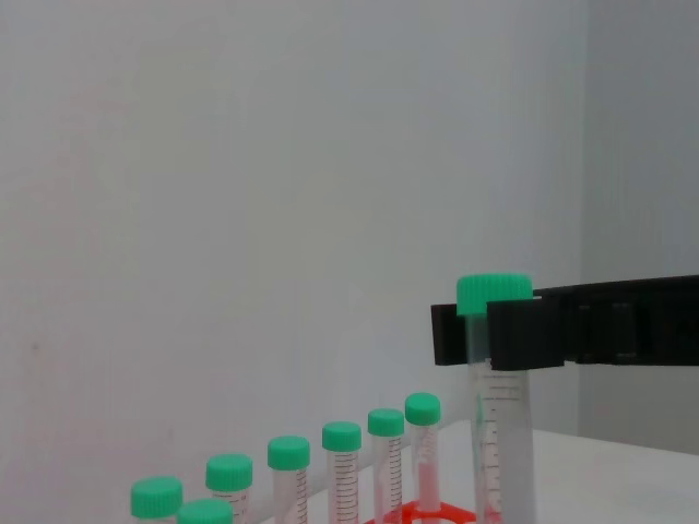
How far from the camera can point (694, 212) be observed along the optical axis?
0.94m

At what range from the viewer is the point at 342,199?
0.63 m

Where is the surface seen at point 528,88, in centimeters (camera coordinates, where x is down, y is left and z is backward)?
(-23.8, -25.1, -90.6)

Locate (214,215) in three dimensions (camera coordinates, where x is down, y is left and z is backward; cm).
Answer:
(-3.8, 9.8, -51.2)

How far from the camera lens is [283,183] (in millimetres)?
567

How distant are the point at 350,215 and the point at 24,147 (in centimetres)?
30.5

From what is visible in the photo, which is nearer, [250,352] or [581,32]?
[250,352]

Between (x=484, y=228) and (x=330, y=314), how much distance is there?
296 millimetres

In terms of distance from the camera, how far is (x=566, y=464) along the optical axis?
2.124ft

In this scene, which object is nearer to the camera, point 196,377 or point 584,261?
point 196,377

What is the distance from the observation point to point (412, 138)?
27.89 inches

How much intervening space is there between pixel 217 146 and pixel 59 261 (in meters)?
0.15

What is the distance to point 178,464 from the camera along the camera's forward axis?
489 millimetres

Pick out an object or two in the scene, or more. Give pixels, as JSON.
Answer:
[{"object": "rack", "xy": [422, 513]}]

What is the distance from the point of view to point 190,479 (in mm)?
497

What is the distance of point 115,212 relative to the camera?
0.45m

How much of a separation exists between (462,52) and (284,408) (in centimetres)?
46.5

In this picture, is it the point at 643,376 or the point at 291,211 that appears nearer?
the point at 291,211
